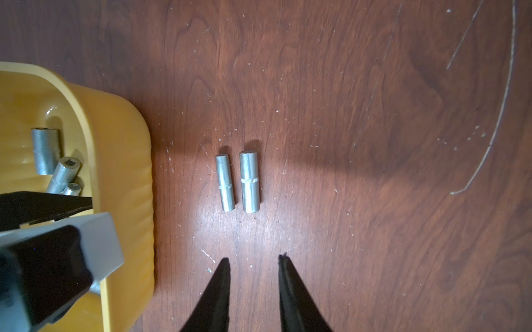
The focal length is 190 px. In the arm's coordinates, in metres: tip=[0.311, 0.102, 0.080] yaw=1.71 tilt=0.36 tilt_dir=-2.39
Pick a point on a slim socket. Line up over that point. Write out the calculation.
Slim socket: pixel (248, 156)
Spot straight below the gripper: (277, 212)
Gap right in the picture ≈ -0.023 m
Gap up in the picture ≈ 0.047 m
Picture right, in the arm's axes = (cos(yaw), sin(yaw)) = (cos(1.71), sin(1.71)) = (-0.139, 0.990)
Picture up, in the arm's axes = (-sin(yaw), cos(yaw)) = (-0.990, -0.139)
Move = gap right × picture right + gap up × picture up = -0.023 × (-0.139, 0.990) + 0.047 × (-0.990, -0.139) = (-0.043, -0.029) m
New position = tip + move = (0.311, 0.102) + (-0.043, -0.029) = (0.268, 0.073) m
Length of the move = √((-0.043)² + (-0.029)²) = 0.052 m
Lined up already (within 0.02 m)? 0.052 ≥ 0.02, so no
